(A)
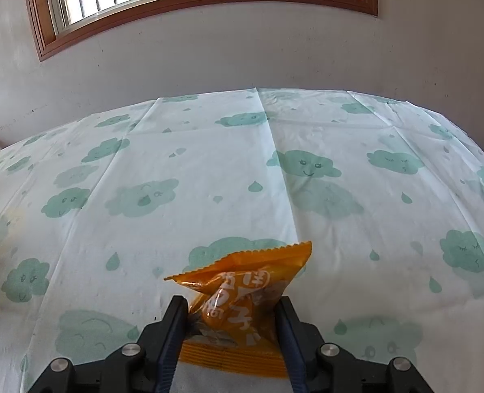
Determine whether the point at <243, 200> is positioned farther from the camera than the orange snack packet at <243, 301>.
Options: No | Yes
Yes

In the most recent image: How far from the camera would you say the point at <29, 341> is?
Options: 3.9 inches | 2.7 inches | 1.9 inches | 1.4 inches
3.9 inches

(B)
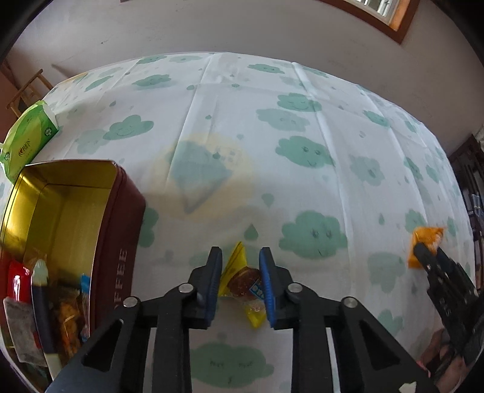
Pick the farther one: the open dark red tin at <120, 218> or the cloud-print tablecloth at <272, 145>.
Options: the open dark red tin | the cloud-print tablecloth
the cloud-print tablecloth

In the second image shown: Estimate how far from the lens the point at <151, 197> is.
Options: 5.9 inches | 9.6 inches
5.9 inches

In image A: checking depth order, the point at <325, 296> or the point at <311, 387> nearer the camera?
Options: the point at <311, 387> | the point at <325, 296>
the point at <311, 387>

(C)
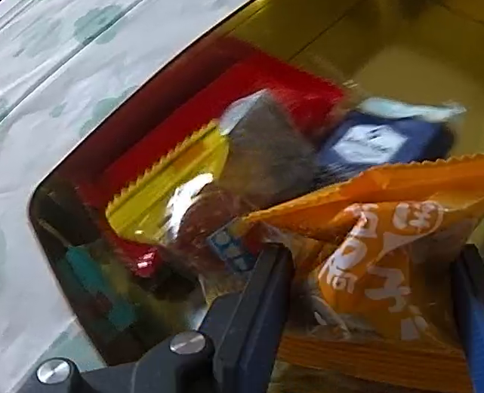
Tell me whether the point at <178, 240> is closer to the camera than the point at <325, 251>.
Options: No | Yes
No

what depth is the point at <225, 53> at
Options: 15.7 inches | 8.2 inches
8.2 inches

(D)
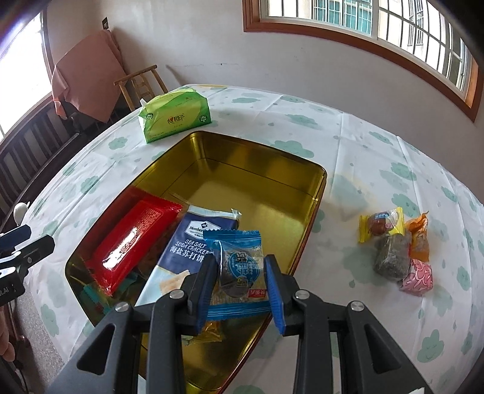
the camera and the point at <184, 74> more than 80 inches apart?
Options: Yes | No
No

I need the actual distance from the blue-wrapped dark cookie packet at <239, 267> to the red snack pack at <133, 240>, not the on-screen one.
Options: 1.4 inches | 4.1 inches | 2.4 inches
4.1 inches

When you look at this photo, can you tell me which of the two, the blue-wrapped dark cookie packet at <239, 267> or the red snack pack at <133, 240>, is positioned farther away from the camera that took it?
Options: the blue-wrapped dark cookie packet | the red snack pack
the red snack pack

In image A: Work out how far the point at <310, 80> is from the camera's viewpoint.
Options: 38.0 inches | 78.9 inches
38.0 inches

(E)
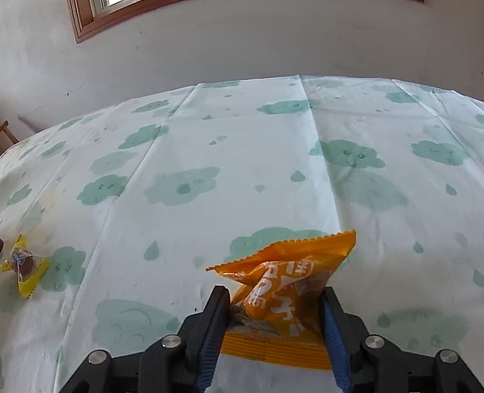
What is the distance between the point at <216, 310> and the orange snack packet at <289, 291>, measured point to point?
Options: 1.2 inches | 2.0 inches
1.2 inches

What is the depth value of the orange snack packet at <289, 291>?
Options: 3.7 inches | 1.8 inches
3.7 inches

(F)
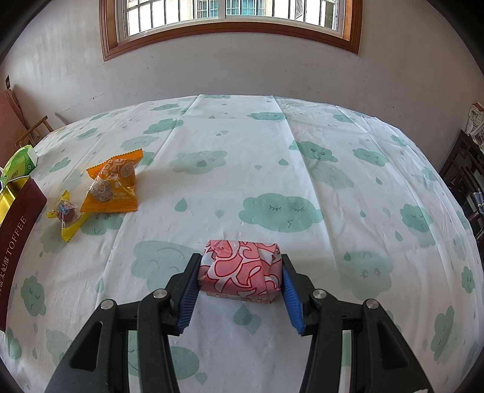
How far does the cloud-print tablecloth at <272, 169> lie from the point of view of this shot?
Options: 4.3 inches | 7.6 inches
7.6 inches

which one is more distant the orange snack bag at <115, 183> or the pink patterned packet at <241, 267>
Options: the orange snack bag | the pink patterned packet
the orange snack bag

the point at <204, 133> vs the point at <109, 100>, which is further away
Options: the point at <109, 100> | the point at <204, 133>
the point at <109, 100>

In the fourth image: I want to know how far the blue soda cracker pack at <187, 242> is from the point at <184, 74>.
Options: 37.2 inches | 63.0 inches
63.0 inches

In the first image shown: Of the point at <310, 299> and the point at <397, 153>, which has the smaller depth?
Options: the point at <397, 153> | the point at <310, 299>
the point at <310, 299>

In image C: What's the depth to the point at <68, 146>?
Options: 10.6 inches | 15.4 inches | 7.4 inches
10.6 inches

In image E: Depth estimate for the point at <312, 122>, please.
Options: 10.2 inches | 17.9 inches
10.2 inches

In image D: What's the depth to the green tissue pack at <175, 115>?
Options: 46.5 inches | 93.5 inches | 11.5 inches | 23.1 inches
11.5 inches

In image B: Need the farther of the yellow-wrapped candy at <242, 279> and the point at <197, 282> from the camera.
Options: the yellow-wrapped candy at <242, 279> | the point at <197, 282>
the yellow-wrapped candy at <242, 279>

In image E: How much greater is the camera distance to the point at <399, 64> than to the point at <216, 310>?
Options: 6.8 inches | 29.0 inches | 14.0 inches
29.0 inches

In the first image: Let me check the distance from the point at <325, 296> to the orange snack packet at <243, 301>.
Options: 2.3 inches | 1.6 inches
2.3 inches

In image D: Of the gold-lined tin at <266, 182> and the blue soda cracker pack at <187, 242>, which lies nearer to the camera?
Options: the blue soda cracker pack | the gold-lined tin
the blue soda cracker pack

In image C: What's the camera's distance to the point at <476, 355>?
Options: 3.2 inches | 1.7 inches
3.2 inches

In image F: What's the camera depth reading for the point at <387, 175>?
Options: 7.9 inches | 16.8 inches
7.9 inches

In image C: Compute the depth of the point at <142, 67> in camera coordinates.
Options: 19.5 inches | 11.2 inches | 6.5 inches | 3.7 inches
11.2 inches

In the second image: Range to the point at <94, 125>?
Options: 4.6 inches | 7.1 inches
7.1 inches

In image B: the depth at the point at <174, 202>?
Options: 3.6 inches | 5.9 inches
5.9 inches

